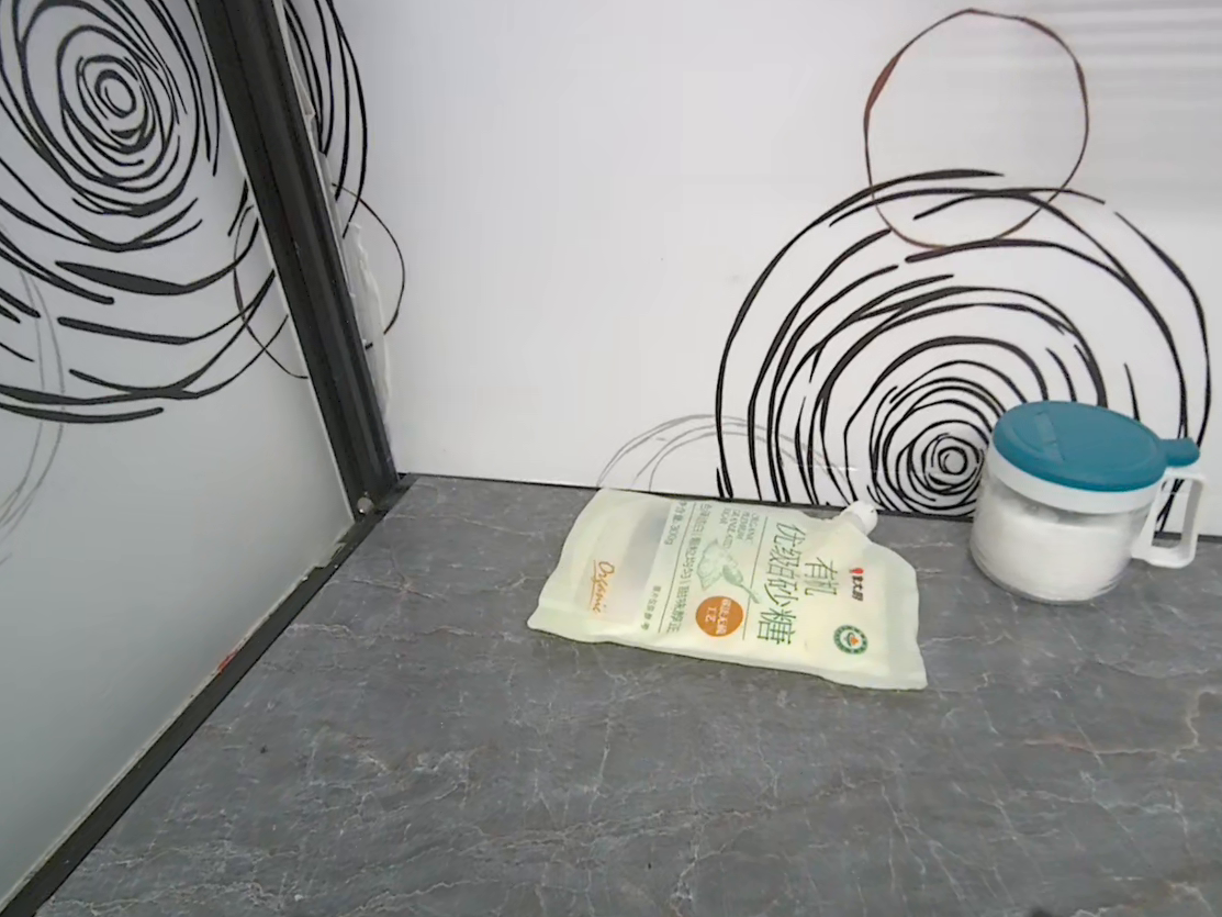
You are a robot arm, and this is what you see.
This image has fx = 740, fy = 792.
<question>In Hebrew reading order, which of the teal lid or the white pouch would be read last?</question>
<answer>The white pouch.</answer>
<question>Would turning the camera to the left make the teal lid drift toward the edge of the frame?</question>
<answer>Yes.</answer>
